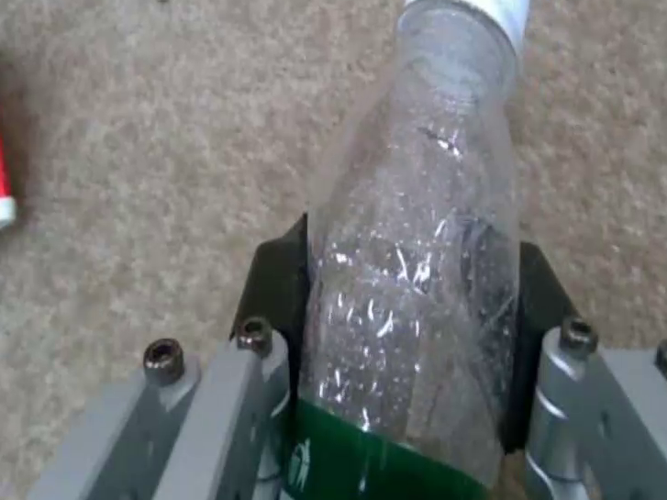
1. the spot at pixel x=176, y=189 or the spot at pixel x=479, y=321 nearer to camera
spot at pixel x=479, y=321
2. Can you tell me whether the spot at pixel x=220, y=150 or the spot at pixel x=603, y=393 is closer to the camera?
spot at pixel x=603, y=393
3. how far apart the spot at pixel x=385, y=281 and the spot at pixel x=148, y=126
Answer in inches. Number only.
5
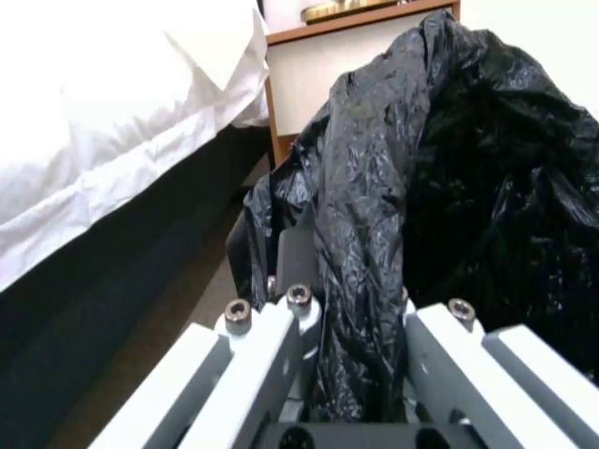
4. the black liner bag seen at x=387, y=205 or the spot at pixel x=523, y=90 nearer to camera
black liner bag seen at x=387, y=205
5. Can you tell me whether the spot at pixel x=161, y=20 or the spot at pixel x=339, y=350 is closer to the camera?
spot at pixel x=339, y=350
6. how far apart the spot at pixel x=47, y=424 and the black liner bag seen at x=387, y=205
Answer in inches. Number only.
16
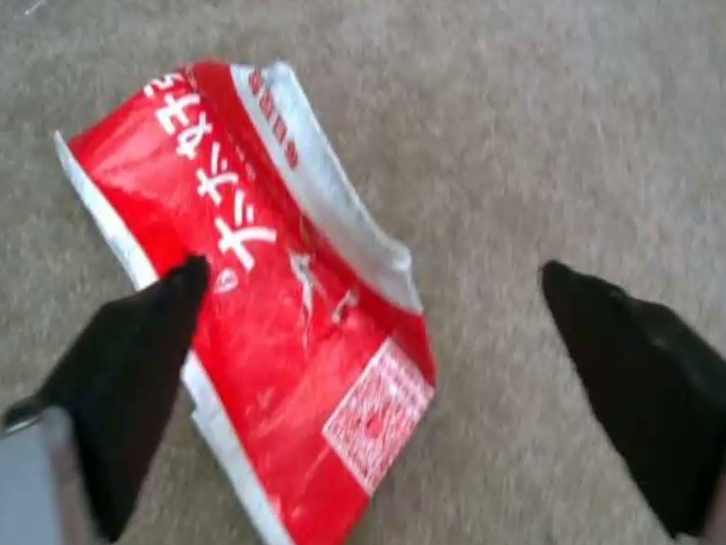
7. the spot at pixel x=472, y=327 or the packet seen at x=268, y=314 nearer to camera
packet seen at x=268, y=314
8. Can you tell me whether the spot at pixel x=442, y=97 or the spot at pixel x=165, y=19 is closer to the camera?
spot at pixel x=165, y=19
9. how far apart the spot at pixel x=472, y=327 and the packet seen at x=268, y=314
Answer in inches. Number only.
4
